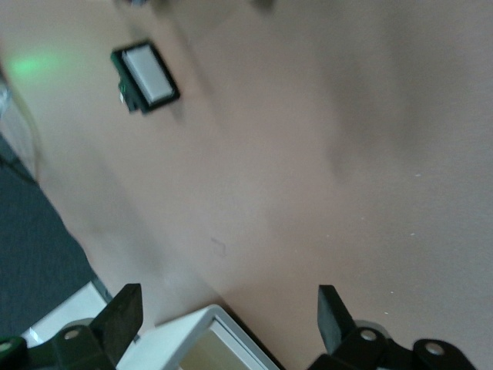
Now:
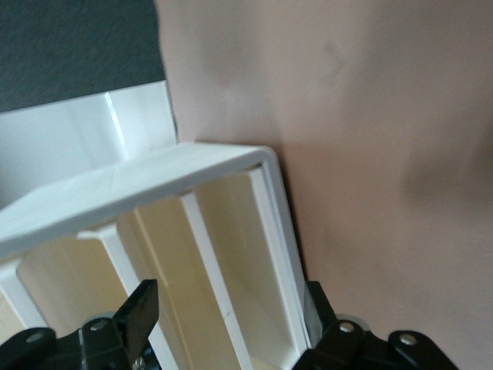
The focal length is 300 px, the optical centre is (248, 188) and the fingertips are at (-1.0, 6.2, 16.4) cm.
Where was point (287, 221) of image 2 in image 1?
[258, 350]
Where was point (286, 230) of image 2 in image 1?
[260, 357]
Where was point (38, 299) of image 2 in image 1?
out of view
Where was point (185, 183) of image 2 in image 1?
[171, 364]
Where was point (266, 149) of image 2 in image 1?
[212, 306]
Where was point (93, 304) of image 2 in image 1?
out of view
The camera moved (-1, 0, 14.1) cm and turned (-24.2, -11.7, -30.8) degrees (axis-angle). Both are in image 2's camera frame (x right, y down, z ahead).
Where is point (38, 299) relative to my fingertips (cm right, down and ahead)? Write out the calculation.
In image 1: out of view, so can't triangulate
Estimated depth ≈ 23.4 cm
Right of the camera ≈ -16.6 cm
Down from the camera ≈ 8.8 cm
From the fingertips = (right, down, depth) - fingertips = (-16.6, 8.8, 23.4) - (-1.0, 6.2, 16.4) = (-15.6, 2.6, 7.0) cm
Would the fingertips close on that exact spot? no
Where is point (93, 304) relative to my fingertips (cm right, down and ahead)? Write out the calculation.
In image 1: out of view, so can't triangulate
Estimated depth ≈ 28.4 cm
Right of the camera ≈ -14.9 cm
Down from the camera ≈ 11.1 cm
From the fingertips = (right, down, depth) - fingertips = (-14.9, 11.1, 28.4) - (-1.0, 6.2, 16.4) = (-13.9, 4.9, 12.0) cm
Would the fingertips close on that exact spot? no
